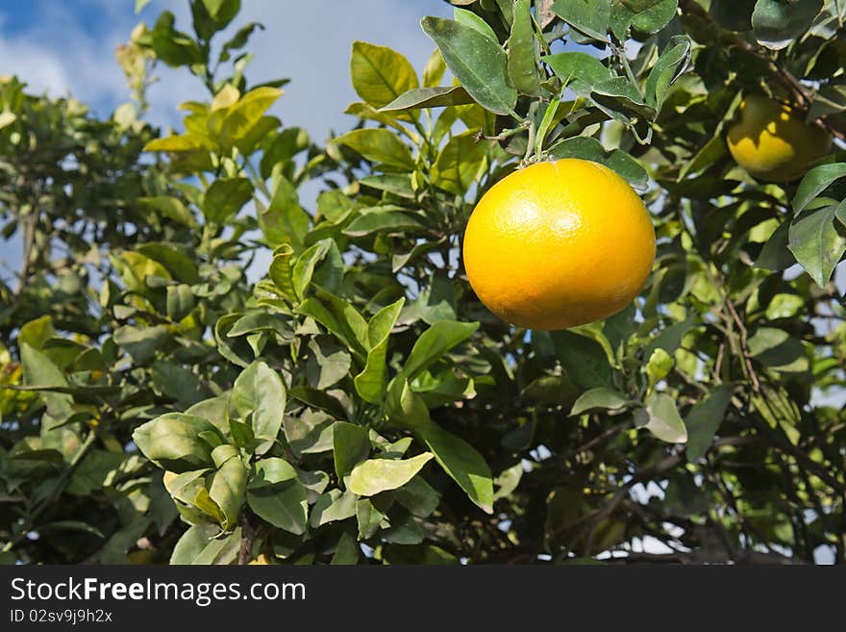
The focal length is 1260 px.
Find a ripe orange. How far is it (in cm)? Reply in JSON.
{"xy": [559, 244], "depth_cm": 61.0}
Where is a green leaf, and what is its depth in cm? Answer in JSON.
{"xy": [474, 63], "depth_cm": 63.9}
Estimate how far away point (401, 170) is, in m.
0.900
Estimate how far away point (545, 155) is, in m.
0.648
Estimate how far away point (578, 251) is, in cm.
60.8
